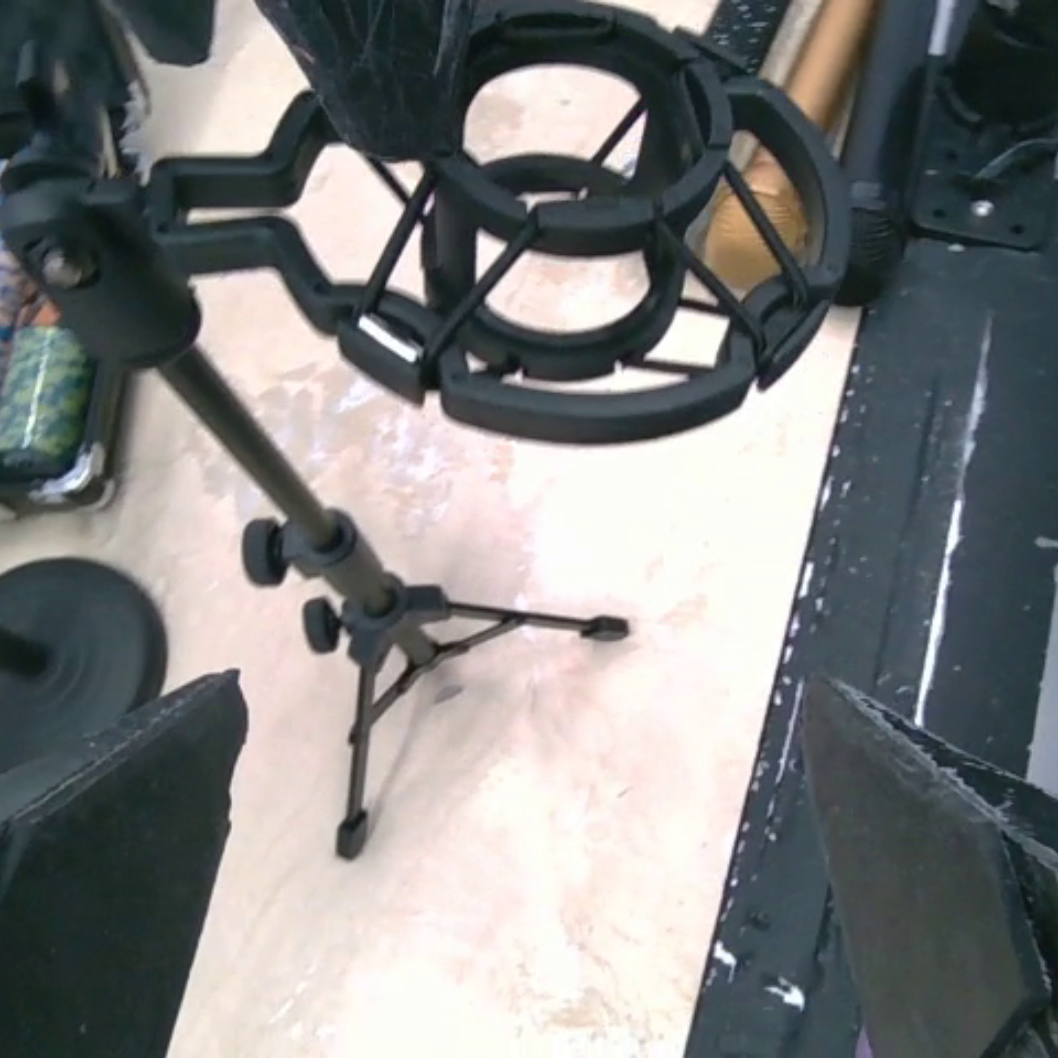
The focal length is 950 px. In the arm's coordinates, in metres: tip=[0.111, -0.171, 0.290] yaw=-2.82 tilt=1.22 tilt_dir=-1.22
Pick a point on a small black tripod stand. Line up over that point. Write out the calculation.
Small black tripod stand: at (80, 230)
Spot straight below the gripper: (601, 835)
Offset right in the picture ≈ -0.067 m
Offset up in the picture ≈ 0.067 m
Picture right, in the arm's axes = (cos(yaw), sin(yaw)) = (cos(-2.82), sin(-2.82)) = (-0.949, -0.316)
Picture up, in the arm's axes = (-sin(yaw), cos(yaw)) = (0.316, -0.949)
Move = offset right · picture right + offset up · picture up = -0.067 · (-0.949, -0.316) + 0.067 · (0.316, -0.949) = (0.085, -0.042) m
New position = tip + move = (0.111, -0.171) + (0.085, -0.042) = (0.196, -0.213) m
Distance to move = √(0.085² + (-0.042)²) = 0.095 m
Lined up before the move (within 0.02 m)? 0.095 ≥ 0.02, so no
